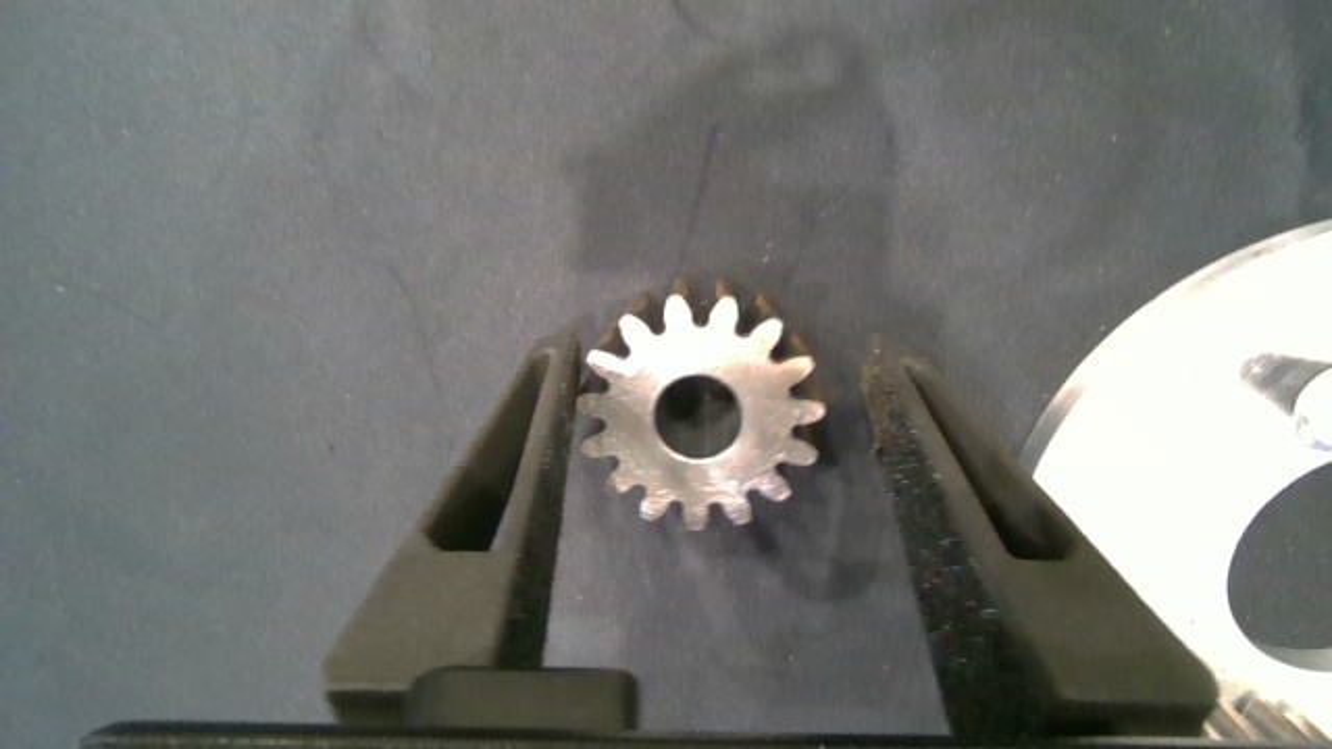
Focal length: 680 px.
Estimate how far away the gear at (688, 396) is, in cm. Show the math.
Physical size ~ 4.6 cm
Opposite edges: (618, 327), (788, 496)
Apparent size = sqrt((788 - 618)**2 + (496 - 327)**2) = 240 px
Distance = focal length * physical size / apparent size = 680 * 4.6 / 240 = 13.0 cm
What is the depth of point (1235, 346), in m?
0.123
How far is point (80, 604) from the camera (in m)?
0.162
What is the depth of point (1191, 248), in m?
0.126
